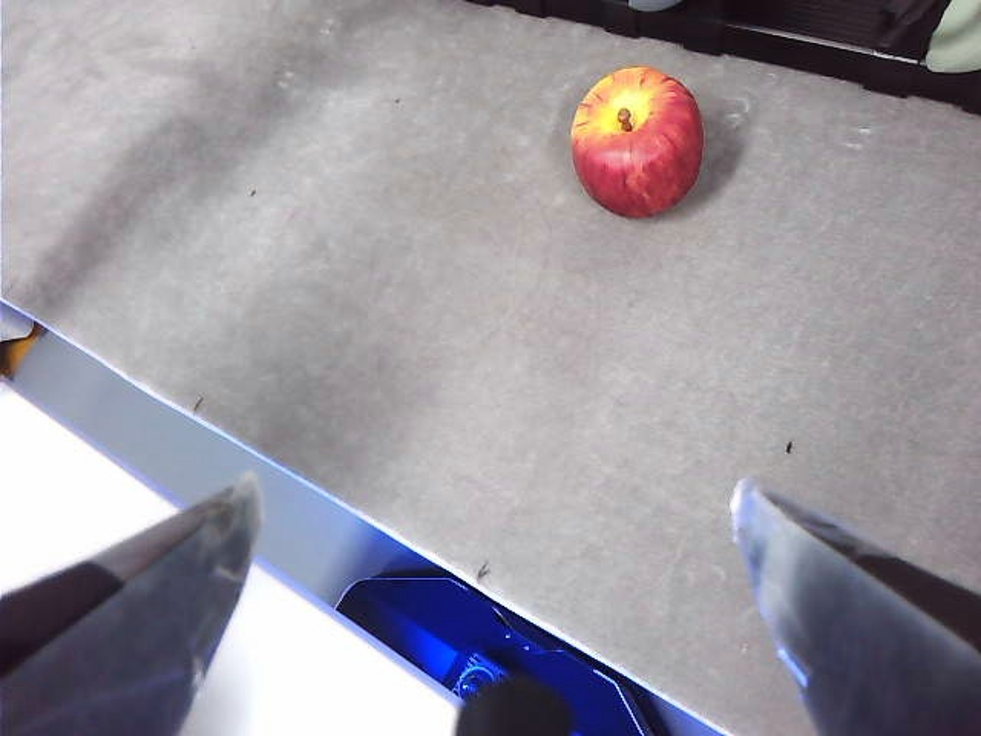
(1) How wide does the apple at (x=636, y=141) measure?
Solution: 0.068 m.
